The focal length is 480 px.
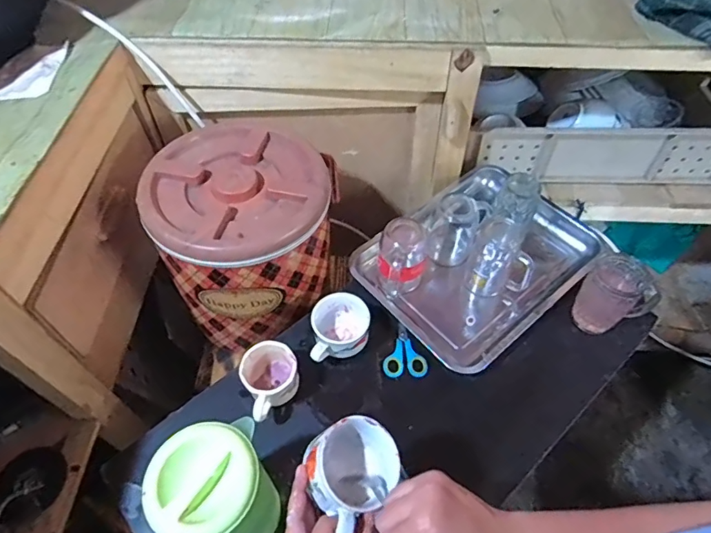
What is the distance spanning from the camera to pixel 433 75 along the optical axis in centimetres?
77.5

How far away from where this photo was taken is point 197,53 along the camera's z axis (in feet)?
2.502

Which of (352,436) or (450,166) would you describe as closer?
(352,436)

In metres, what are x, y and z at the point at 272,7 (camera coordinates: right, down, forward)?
(-0.142, -0.443, 0.817)

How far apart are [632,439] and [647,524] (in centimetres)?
123.5

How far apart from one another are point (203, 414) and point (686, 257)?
1.472m

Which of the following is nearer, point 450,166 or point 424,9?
point 424,9

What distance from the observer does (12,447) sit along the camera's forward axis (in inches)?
27.45

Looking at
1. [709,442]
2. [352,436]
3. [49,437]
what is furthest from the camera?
[709,442]

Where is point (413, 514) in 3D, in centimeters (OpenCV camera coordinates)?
(4.3, 18.3, 35.3)

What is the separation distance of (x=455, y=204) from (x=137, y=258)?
22.02 inches

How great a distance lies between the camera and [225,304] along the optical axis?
2.359ft

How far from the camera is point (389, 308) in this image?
76.0 centimetres

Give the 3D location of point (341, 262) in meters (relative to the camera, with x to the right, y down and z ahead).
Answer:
(-0.030, -0.009, 1.000)

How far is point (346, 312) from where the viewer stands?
0.768 meters

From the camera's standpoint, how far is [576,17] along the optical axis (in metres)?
0.778

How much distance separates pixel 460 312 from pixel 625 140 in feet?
1.557

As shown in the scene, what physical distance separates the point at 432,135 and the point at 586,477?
38.35 inches

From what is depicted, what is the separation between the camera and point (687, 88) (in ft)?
3.551

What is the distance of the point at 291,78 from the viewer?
794 mm

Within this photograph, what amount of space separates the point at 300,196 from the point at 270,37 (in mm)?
274

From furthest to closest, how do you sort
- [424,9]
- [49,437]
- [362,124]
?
1. [362,124]
2. [424,9]
3. [49,437]

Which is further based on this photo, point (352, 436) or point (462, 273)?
point (462, 273)
